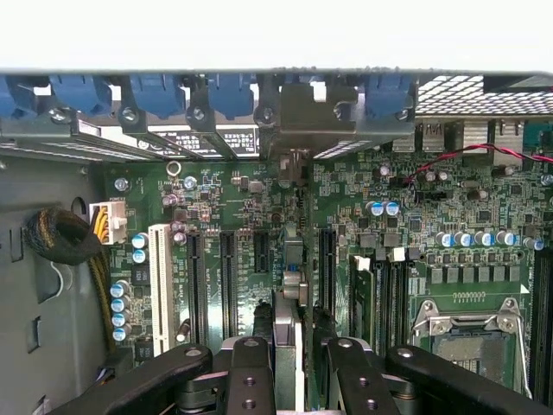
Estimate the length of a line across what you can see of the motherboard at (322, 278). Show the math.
Real size ≈ 26.6 cm
Edges: (124, 290), (534, 266)
Apparent size = √((534 − 124)² + (290 − 266)²) = 411 px
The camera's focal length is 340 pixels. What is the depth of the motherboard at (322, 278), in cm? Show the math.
Distance from the camera = focal length × real size / apparent size = 340 × 26.6 / 411 = 22.0 cm
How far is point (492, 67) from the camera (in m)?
0.061
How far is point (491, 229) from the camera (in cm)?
22.0
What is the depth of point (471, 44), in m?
0.061
